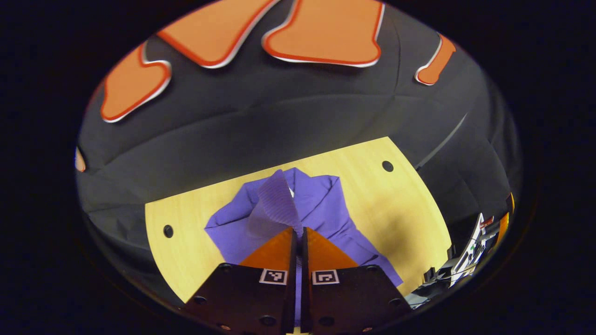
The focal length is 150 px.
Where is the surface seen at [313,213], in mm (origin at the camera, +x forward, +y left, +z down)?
(403, -44, 134)

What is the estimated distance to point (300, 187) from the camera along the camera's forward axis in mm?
452

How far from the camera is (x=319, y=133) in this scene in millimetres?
348

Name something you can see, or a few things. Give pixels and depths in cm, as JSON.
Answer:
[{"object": "pale wooden table", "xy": [400, 209], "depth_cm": 41.5}, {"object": "garment", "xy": [326, 209], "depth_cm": 41.1}]

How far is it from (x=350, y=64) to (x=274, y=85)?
0.366 feet

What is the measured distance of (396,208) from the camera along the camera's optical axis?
16.46 inches

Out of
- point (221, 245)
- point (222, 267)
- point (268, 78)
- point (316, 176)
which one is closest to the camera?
point (222, 267)

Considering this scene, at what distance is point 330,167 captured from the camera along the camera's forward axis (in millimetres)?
502

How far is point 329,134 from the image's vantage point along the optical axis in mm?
374

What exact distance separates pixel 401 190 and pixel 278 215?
0.502m

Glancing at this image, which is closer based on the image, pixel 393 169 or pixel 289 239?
pixel 289 239

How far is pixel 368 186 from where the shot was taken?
0.466 metres

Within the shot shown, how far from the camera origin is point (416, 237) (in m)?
0.355

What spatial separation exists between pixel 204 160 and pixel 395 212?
0.580 metres

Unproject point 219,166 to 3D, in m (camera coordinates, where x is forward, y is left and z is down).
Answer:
(0.327, 0.192, -0.014)

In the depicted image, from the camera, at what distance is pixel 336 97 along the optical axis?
0.228 metres

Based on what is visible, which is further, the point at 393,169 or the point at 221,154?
the point at 393,169

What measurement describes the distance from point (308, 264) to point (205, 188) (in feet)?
1.565
